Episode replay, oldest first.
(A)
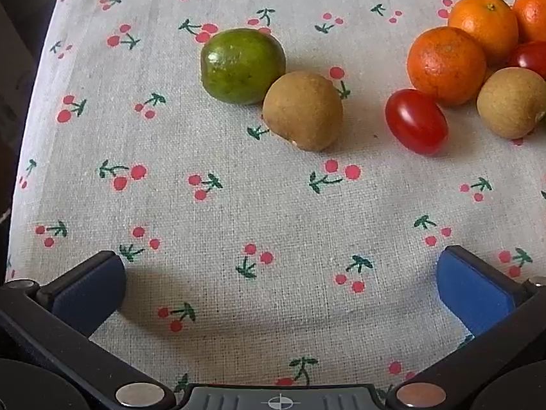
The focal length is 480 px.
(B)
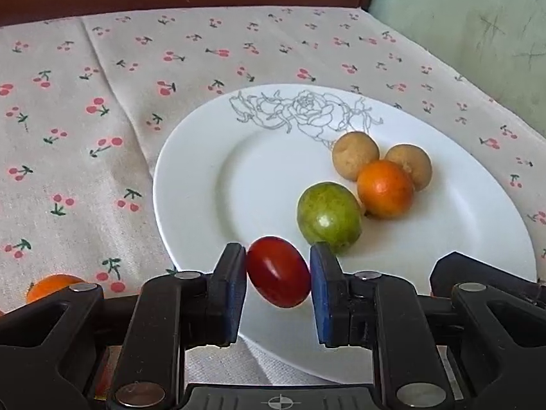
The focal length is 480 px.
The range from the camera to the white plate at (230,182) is 23.4 centimetres.
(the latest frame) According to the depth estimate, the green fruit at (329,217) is 20.4 centimetres from the camera.
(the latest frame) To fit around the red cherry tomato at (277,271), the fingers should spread 1.7 centimetres.
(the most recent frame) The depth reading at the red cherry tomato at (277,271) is 13.7 centimetres.
